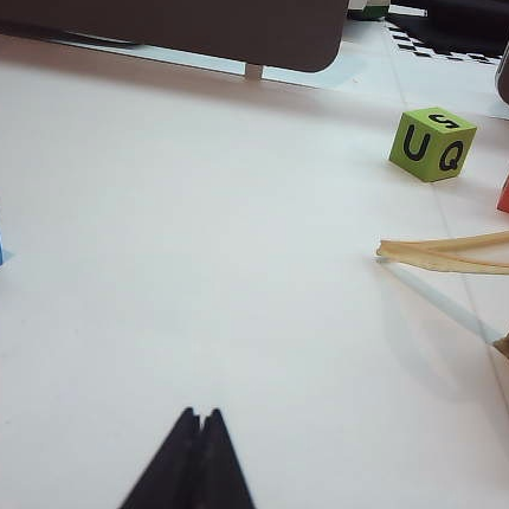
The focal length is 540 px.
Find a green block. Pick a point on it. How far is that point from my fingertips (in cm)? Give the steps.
Where the fingertips would meet: at (205, 432), depth ≈ 9.6 cm
Green block: at (433, 139), depth ≈ 49.6 cm
Ahead = object depth - fingertip depth = 49.6 - 9.6 = 40.0 cm
Right of the fingertips ≈ 17.3 cm
Down from the fingertips ≈ -11.5 cm
Distance = sqrt(ahead^2 + right^2 + down^2) = sqrt(40.0^2 + 17.3^2 + (-11.5)^2) = 45.1 cm
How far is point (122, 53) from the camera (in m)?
0.718
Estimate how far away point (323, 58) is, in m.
0.678
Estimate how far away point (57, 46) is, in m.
0.705
